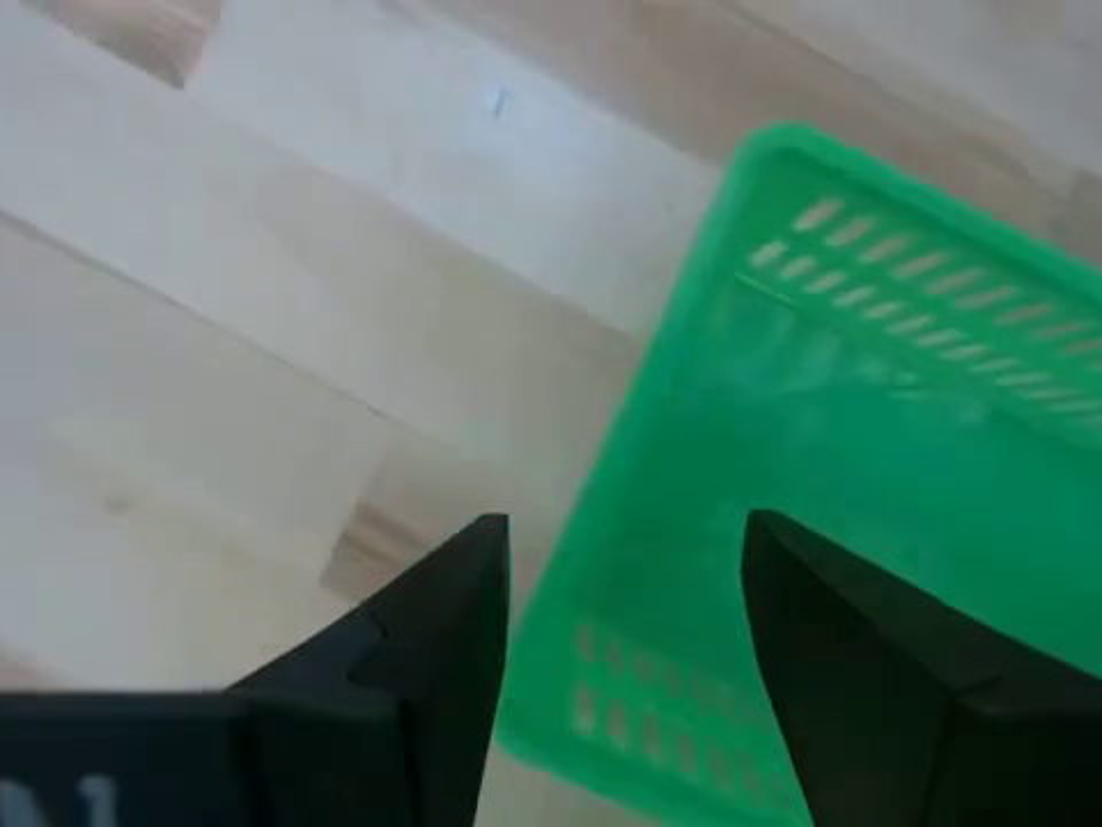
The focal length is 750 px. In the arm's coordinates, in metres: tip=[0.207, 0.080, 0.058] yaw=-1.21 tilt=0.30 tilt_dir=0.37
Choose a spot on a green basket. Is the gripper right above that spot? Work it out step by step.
Green basket: pixel (942, 460)
Spot straight below the gripper: (601, 478)
Error right in the picture: about 0.086 m
Error up in the picture: about 0.004 m
Picture right, in the arm's axes = (cos(yaw), sin(yaw)) = (cos(-1.21), sin(-1.21)) = (0.353, -0.936)
Picture up, in the arm's axes = (-sin(yaw), cos(yaw)) = (0.936, 0.353)
Move = error right * picture right + error up * picture up = 0.086 * (0.353, -0.936) + 0.004 * (0.936, 0.353) = (0.034, -0.079) m
New position = tip + move = (0.207, 0.080) + (0.034, -0.079) = (0.241, 0.001) m
Distance to move = sqrt(0.034^2 + (-0.079)^2) = 0.086 m
Lined up (within 0.02 m)? 0.086 >= 0.02, so no
